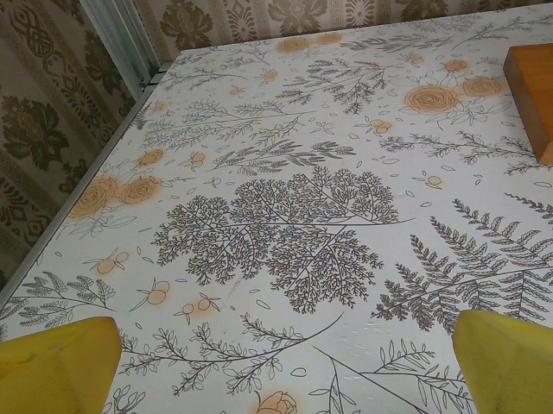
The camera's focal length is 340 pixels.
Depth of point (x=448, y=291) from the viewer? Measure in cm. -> 16
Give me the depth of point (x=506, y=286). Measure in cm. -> 16
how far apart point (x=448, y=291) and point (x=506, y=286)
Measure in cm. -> 3
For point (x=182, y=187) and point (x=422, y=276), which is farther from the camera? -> point (x=182, y=187)
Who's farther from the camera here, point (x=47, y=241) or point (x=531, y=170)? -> point (x=47, y=241)
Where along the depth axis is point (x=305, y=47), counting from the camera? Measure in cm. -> 37
